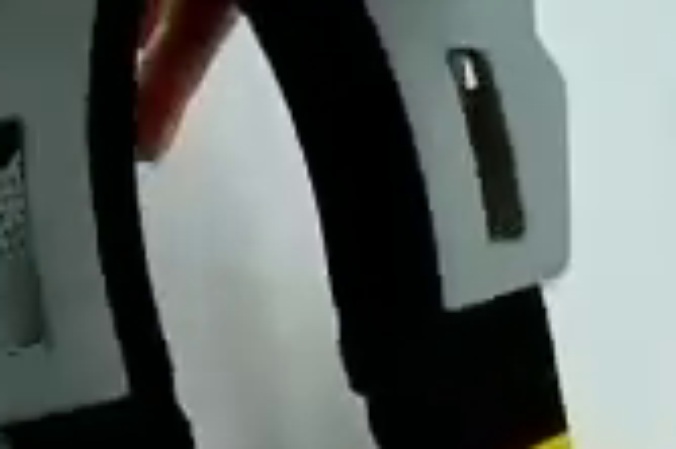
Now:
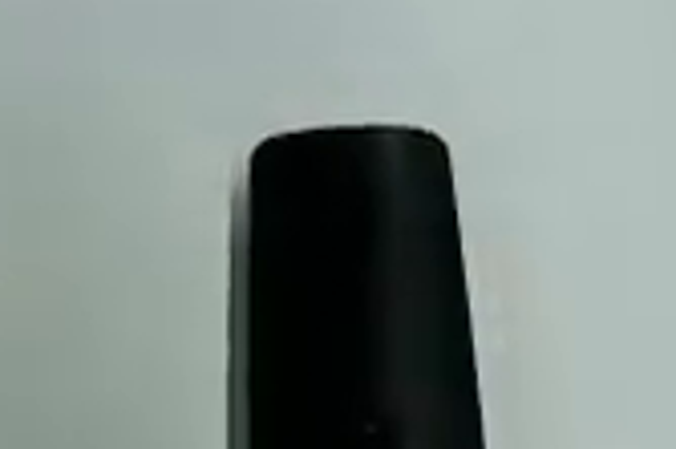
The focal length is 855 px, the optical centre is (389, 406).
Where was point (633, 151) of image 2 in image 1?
out of view
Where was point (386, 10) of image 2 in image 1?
out of view
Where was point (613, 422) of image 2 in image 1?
out of view
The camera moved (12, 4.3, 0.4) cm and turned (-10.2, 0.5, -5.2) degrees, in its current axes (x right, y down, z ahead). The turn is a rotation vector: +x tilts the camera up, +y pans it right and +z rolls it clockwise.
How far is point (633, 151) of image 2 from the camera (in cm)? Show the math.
Same point in image 1: out of view, so can't triangulate
Depth by eye: about 16.9 cm
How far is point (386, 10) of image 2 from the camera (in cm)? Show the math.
Same point in image 1: out of view, so can't triangulate
Depth by eye: about 18.2 cm
